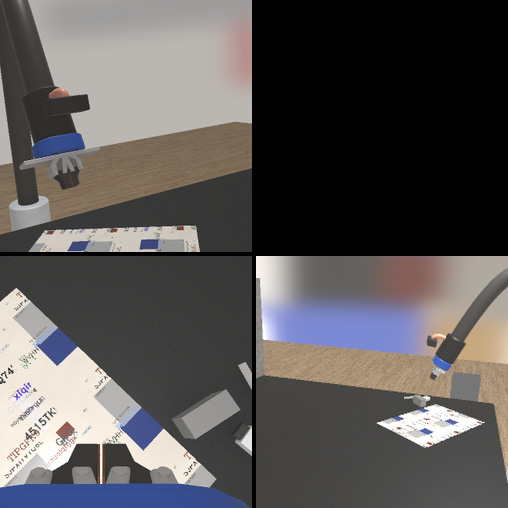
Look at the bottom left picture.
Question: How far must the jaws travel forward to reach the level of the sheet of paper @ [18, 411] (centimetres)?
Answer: 13.3

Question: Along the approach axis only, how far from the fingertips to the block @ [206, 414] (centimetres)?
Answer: 10.9

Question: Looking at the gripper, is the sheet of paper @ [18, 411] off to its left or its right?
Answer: left

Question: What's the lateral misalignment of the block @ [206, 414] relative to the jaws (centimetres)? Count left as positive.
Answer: -9.8

